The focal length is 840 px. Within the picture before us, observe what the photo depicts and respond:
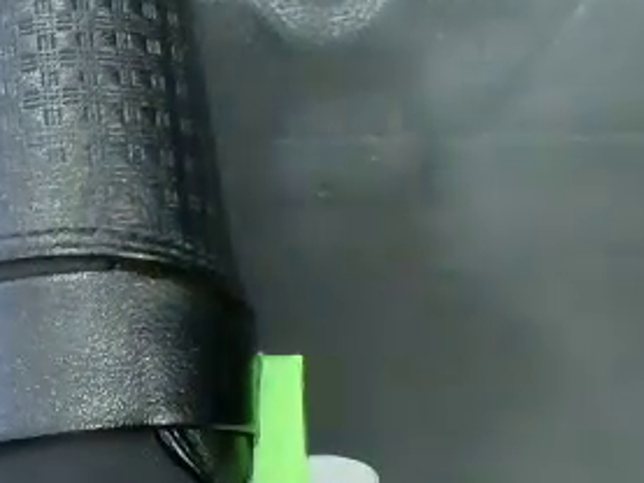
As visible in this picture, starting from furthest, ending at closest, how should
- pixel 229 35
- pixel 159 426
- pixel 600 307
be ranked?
pixel 600 307, pixel 229 35, pixel 159 426

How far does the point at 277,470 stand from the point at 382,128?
0.099 metres

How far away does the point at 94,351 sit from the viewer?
0.347 ft

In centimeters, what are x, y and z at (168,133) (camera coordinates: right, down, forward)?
(-2.2, -1.5, 11.9)

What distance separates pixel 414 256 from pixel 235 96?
58 mm

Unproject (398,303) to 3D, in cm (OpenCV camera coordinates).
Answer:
(1.9, 1.5, 21.0)

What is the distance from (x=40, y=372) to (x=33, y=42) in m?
0.046

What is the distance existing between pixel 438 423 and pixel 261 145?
87 mm

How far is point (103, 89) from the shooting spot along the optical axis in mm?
115

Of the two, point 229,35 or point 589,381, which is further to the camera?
point 589,381

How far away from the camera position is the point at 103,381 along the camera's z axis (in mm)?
105

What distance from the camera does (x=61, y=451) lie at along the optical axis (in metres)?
0.103

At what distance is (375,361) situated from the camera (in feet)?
0.703

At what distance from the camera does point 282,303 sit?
210mm

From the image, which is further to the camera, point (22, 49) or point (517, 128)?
point (517, 128)

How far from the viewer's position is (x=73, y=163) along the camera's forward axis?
0.111 meters

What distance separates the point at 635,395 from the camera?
219 mm

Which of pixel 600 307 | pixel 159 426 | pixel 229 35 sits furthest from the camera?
pixel 600 307

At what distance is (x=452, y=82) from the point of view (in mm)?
195

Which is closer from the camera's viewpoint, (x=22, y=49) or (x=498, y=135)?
(x=22, y=49)

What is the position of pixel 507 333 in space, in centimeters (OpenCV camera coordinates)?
(4.8, 2.4, 21.3)

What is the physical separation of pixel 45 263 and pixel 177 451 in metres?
0.030

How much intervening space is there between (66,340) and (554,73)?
5.38 inches
